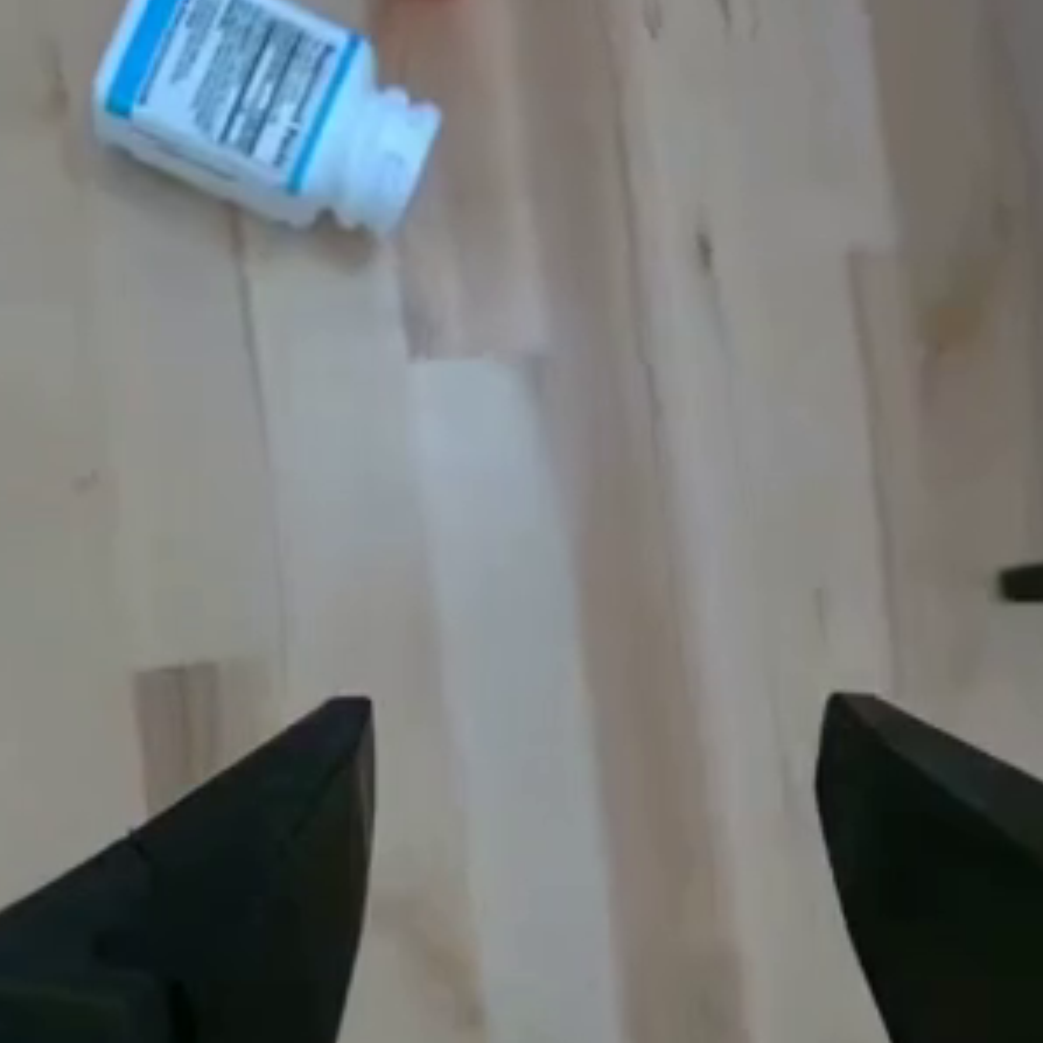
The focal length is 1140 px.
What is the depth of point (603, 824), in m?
0.352
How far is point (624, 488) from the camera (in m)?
0.358
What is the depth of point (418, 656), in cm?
33.6
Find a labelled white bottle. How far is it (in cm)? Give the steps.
Pixel: (239, 96)
Edges: (117, 30), (417, 180)
Size in the image = sqrt((417 - 117)^2 + (180 - 30)^2) = 335 px
Actual size: about 8.2 cm
Distance = focal length * actual size / size in the image = 1140 * 8.2 / 335 = 27.9 cm
